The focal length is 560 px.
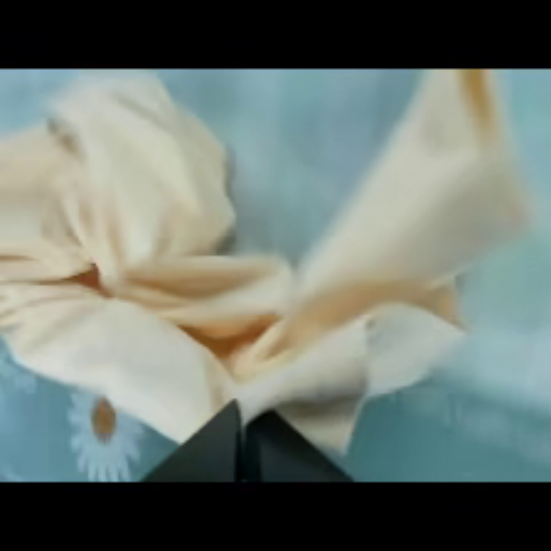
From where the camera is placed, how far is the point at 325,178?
1.263ft

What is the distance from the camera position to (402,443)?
0.35 metres

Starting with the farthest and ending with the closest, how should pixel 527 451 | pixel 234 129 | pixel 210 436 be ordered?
1. pixel 234 129
2. pixel 527 451
3. pixel 210 436

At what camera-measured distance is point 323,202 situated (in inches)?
15.20

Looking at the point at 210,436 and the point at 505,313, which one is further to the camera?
the point at 505,313

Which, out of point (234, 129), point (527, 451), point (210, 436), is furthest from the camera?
point (234, 129)

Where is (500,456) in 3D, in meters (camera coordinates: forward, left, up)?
(0.318, -0.147, -0.084)

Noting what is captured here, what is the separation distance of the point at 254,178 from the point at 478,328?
19.2cm

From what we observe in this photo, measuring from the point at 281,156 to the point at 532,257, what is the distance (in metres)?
0.18

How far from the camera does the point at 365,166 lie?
36.5 centimetres

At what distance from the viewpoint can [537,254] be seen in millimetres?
306

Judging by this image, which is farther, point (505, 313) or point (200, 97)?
point (200, 97)

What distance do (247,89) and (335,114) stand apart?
82 millimetres

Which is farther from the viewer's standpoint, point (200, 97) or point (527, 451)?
point (200, 97)

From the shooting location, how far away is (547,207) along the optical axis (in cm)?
30.4

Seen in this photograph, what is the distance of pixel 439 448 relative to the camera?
340 mm

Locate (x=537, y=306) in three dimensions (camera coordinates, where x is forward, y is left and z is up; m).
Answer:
(0.307, -0.162, 0.000)

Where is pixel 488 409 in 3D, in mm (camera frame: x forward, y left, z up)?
(323, -142, -59)

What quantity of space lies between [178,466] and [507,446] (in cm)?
24.5

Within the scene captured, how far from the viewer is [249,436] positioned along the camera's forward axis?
175 millimetres

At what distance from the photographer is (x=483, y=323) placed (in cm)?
32.4

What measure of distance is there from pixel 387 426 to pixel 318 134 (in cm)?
20.2

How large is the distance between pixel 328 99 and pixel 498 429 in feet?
0.78
